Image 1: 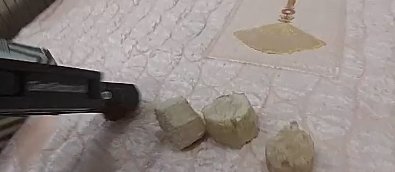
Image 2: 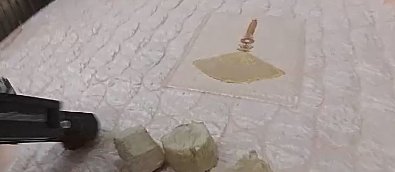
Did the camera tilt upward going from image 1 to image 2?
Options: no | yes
yes
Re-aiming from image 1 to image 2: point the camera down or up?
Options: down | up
up
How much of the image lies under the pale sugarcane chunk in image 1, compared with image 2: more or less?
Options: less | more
more
